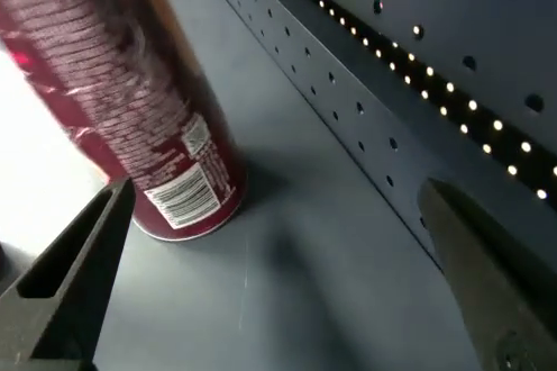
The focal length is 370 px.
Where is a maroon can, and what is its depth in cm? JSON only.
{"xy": [102, 52], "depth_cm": 10.8}
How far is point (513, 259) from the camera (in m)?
0.09
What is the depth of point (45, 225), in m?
0.21
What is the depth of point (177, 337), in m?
0.17
